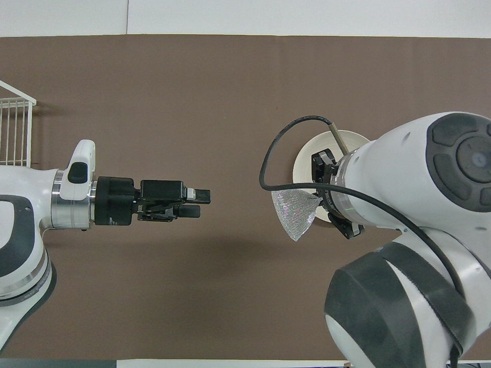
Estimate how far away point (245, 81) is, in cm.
88.8
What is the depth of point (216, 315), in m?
0.82
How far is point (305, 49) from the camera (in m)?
0.89
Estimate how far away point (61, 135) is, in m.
0.88
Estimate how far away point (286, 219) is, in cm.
54.5
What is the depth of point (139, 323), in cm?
81.6
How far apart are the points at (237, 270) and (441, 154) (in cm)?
67.9
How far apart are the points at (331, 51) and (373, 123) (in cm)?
21.5
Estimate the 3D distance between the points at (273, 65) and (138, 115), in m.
0.36
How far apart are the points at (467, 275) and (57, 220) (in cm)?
49.6
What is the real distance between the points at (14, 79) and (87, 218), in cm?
62.9
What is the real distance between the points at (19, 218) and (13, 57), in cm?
69.5
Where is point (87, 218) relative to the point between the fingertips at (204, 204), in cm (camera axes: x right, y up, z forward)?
-15.2, -1.5, -8.4
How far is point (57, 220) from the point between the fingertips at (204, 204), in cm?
21.1
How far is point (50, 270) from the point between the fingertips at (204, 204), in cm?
24.5
